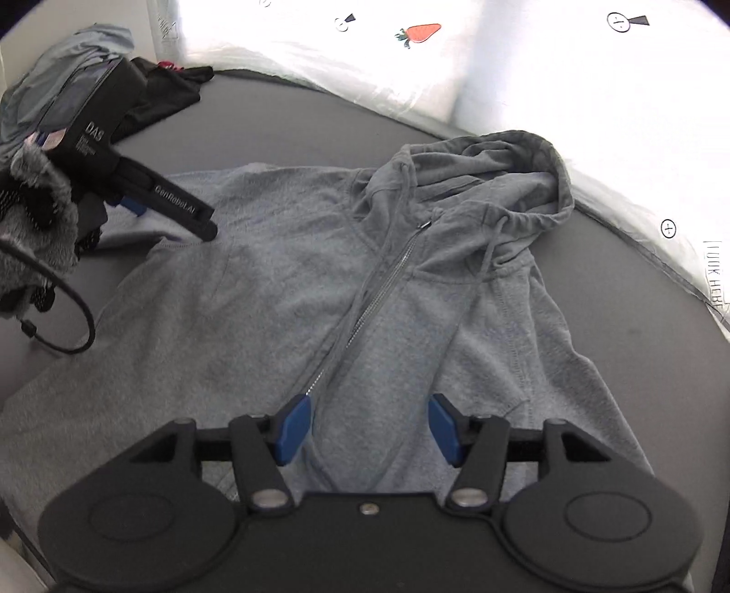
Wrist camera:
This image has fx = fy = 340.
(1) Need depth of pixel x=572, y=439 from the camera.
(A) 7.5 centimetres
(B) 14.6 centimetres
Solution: (A) 7.5 centimetres
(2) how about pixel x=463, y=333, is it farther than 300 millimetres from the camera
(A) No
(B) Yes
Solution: (A) No
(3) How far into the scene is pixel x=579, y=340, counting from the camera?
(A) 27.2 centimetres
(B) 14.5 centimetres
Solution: (A) 27.2 centimetres
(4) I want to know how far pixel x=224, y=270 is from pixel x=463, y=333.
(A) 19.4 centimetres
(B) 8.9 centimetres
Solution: (A) 19.4 centimetres
